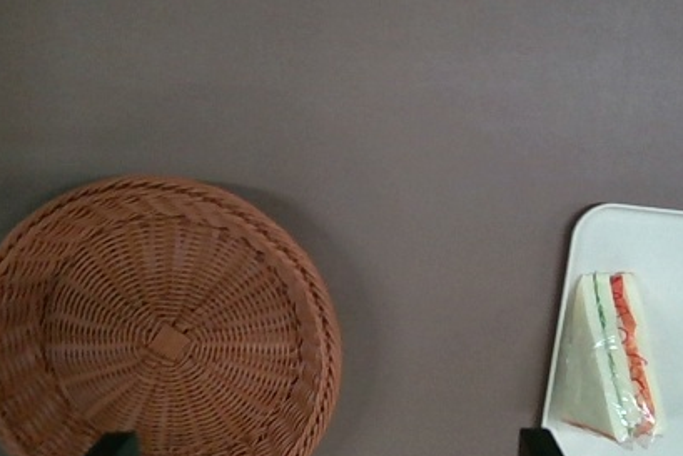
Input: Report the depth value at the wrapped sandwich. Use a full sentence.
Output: The distance from the camera to the wrapped sandwich is 55.9 cm.
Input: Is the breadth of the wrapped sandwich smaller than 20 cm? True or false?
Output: True.
